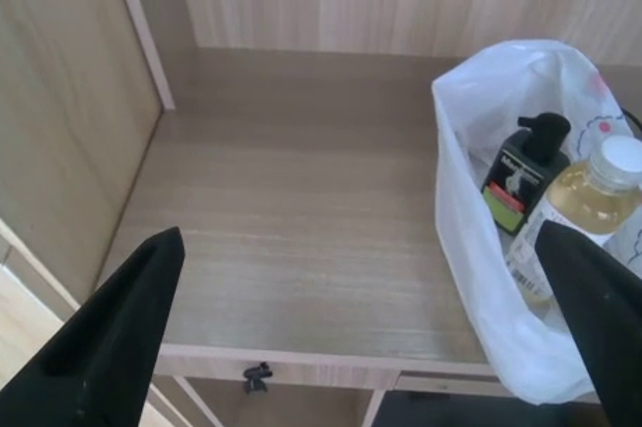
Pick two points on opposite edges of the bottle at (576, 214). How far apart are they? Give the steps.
Physical size ≈ 5.8 cm
Edge pixels: (549, 188), (604, 241)
Size in pixels = √((604 - 549)² + (241 - 188)²) = 76 px
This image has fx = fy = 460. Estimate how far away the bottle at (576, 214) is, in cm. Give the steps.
Depth = focal length · physical size / size in pixels = 460 · 5.8 / 76 = 35.1 cm
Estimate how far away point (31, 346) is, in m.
0.493
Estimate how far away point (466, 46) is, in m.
0.657
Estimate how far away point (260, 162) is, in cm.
55.6
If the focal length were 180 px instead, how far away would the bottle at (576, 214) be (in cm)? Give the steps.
Depth = focal length · physical size / size in pixels = 180 · 5.8 / 76 = 13.7 cm
